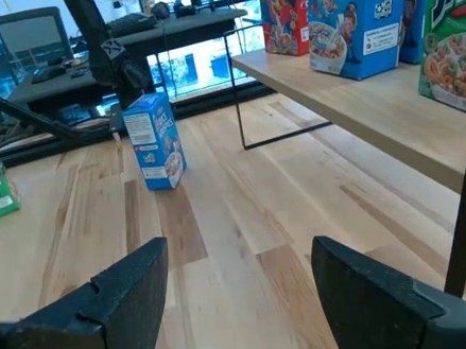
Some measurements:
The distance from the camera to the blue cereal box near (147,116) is 44.6 cm.
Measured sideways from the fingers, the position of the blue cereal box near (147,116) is 9.5 cm to the left.
